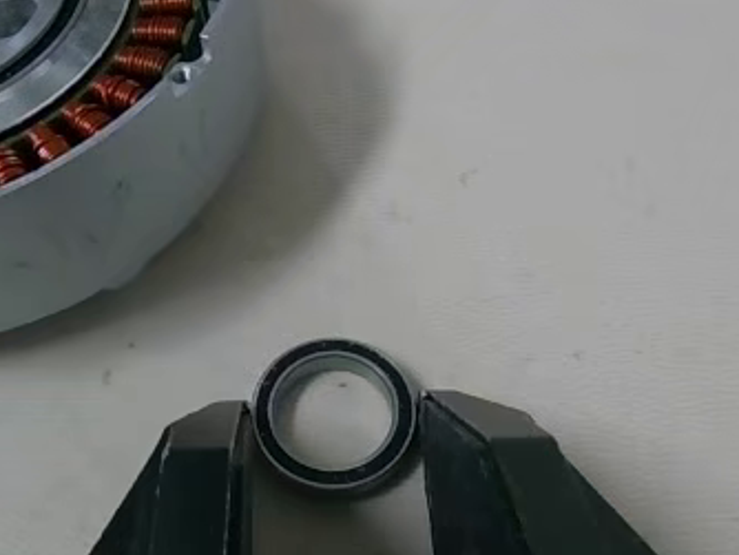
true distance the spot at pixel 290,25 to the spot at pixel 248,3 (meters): 0.03
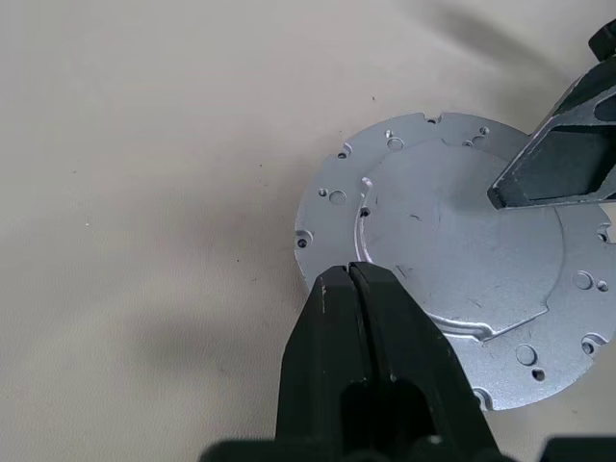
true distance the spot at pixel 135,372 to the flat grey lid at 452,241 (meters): 0.11
